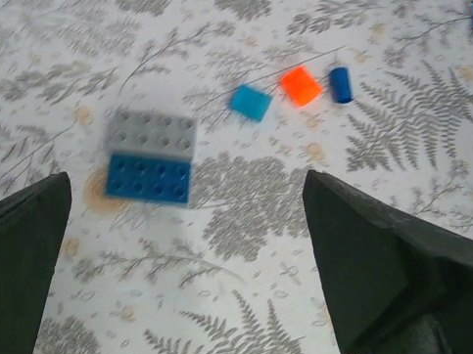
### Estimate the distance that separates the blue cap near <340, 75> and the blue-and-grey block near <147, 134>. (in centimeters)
18.8

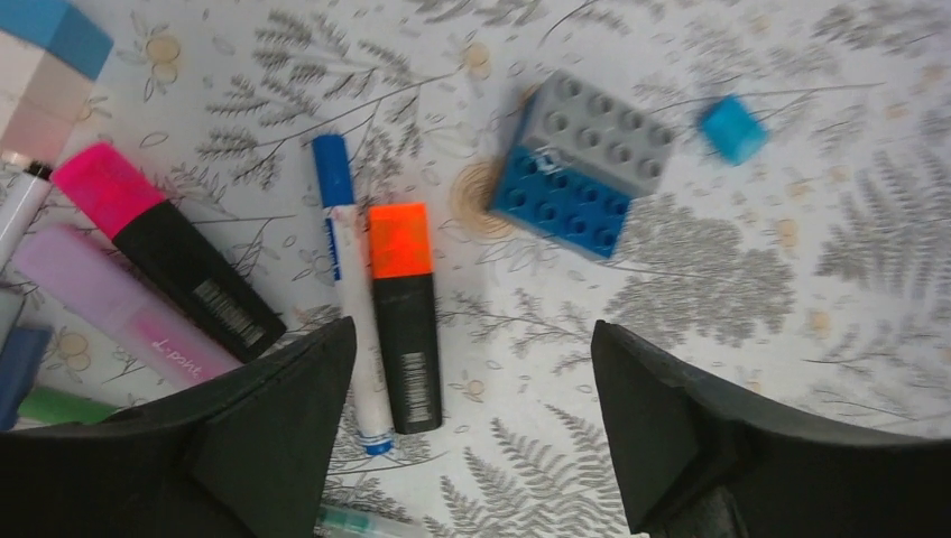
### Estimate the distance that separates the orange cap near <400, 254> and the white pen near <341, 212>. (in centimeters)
3.2

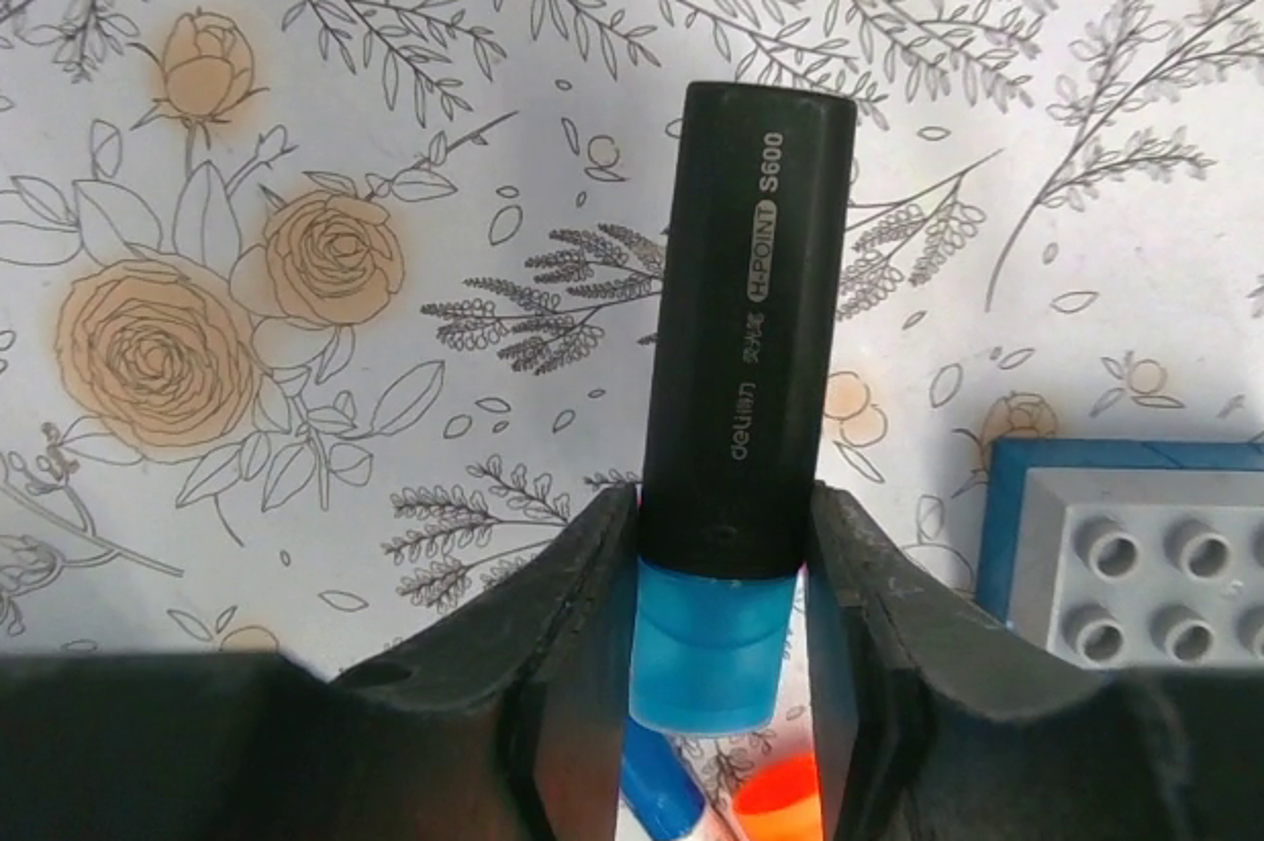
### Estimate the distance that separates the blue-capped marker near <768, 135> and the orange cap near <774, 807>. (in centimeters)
14.3

